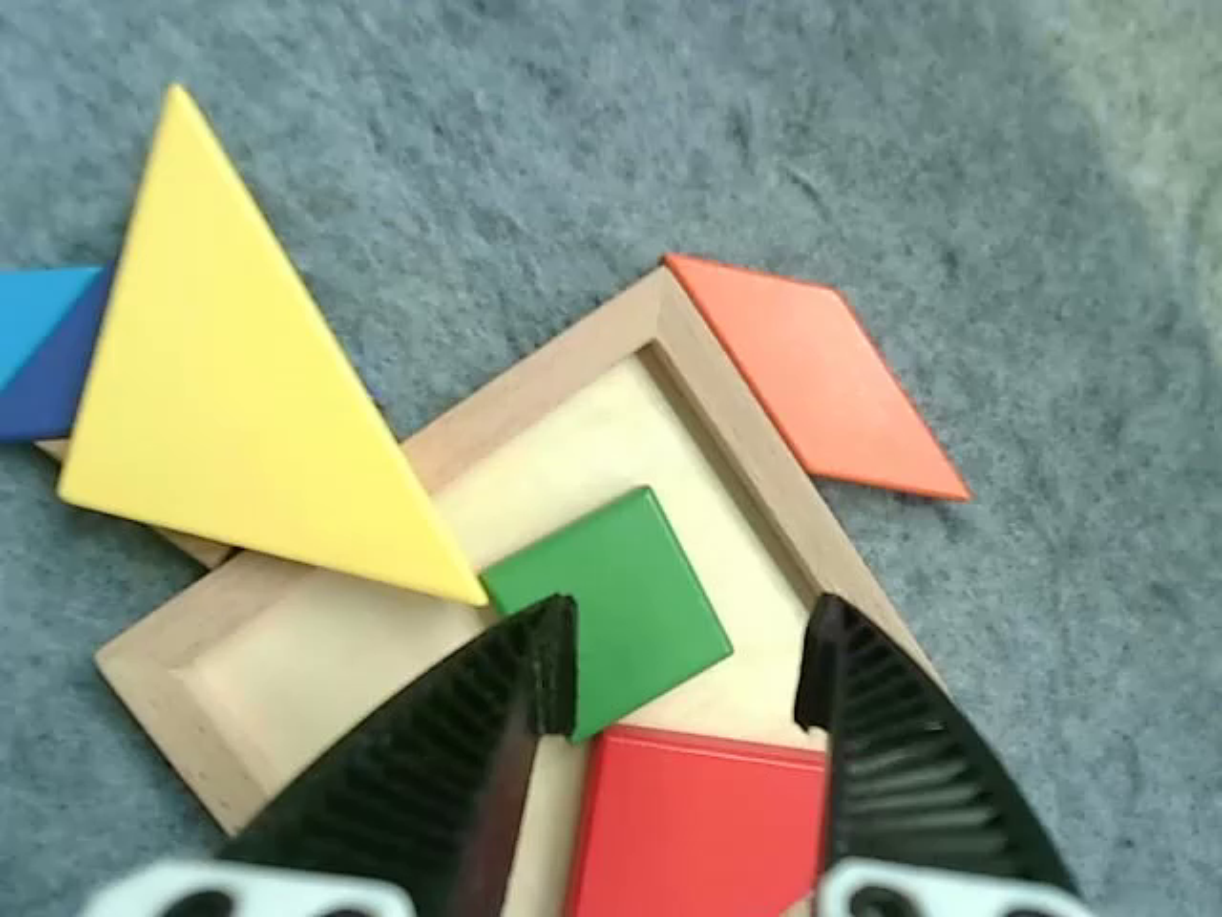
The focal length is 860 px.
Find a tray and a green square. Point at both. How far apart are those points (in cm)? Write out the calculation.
Tray: at (554, 373), depth ≈ 15.5 cm
Green square: at (602, 597), depth ≈ 15.5 cm
Offset across the image ≈ 4.1 cm
Depth offset = 15.5 − 15.5 = 0.0 cm
Distance = √(offset across the image² + depth offset²) = √(4.1² + 0.0²) = 4.1 cm
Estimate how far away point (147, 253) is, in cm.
13.6
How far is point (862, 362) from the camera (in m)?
0.17
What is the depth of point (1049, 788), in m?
0.18
